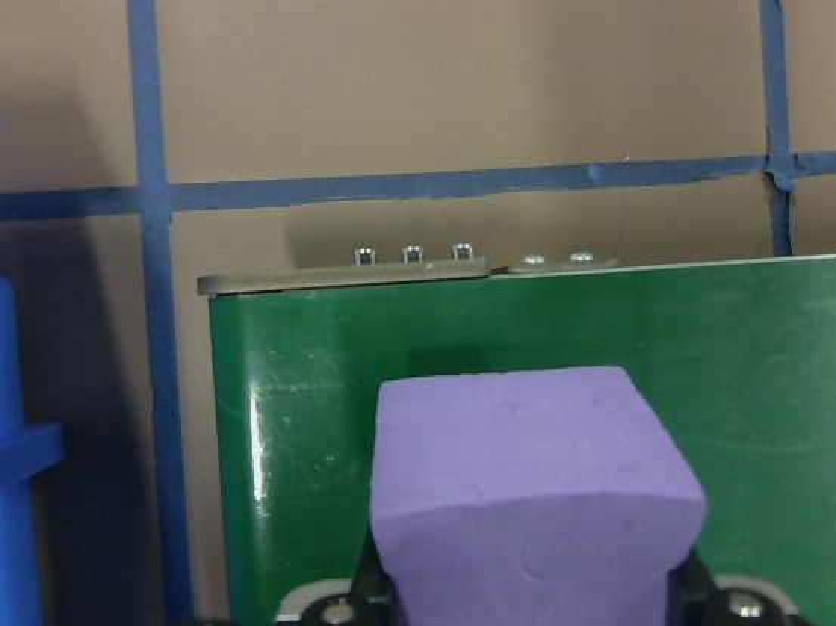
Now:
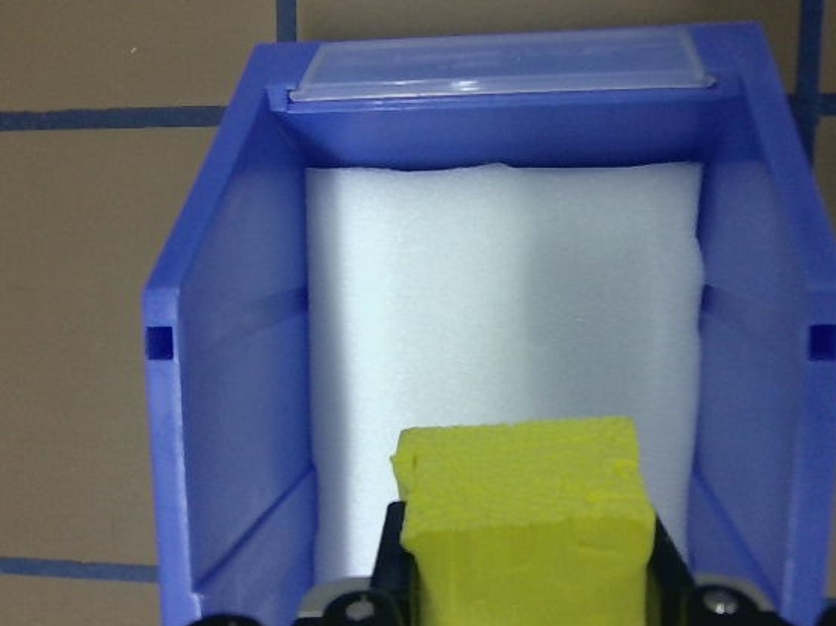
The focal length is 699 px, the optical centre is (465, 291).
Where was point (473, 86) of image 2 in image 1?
out of view
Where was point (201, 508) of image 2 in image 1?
out of view
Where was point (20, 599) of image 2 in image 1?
out of view
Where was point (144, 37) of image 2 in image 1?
out of view
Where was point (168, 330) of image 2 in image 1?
out of view
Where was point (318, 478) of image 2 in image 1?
out of view
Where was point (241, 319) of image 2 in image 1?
out of view
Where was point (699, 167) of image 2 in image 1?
out of view
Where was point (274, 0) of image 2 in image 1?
out of view
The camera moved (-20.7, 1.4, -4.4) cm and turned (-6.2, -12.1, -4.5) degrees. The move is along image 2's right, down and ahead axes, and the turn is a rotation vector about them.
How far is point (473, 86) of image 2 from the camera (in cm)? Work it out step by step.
Same point in image 1: out of view, so can't triangulate
Depth by eye ≈ 26.2 cm
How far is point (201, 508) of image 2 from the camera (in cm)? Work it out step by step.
Same point in image 1: out of view, so can't triangulate
Depth by eye ≈ 23.0 cm
